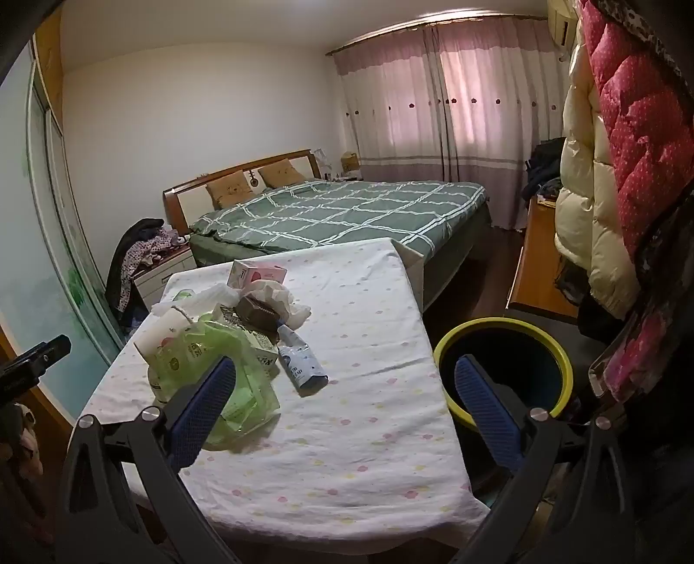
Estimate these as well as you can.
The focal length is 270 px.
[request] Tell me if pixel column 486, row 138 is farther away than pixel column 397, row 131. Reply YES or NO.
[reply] NO
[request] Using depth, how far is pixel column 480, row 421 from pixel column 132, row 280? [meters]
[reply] roughly 2.36 m
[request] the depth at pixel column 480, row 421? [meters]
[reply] roughly 0.08 m
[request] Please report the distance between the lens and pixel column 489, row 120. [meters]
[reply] roughly 2.18 m
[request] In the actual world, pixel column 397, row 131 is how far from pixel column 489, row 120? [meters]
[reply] roughly 1.17 m
